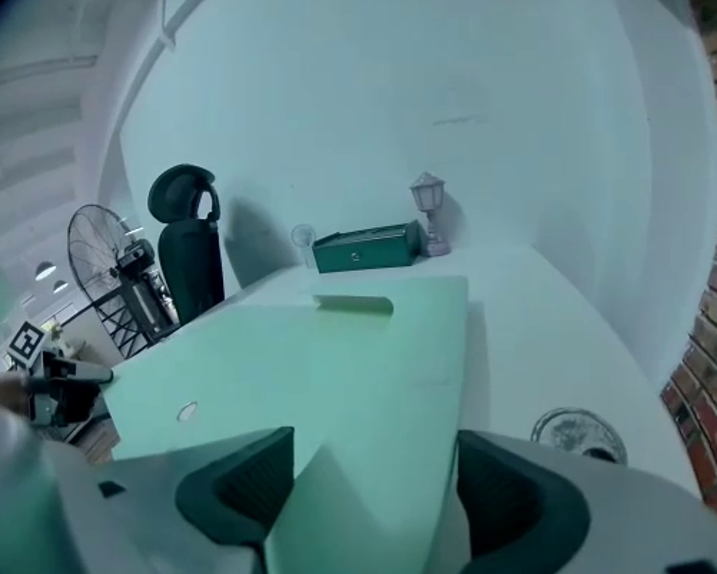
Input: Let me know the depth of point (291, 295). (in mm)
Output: About 455 millimeters.
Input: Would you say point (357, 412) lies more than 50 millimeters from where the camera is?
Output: Yes.
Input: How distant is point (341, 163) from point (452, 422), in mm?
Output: About 630 millimeters.
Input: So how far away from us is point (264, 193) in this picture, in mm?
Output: About 707 millimeters.
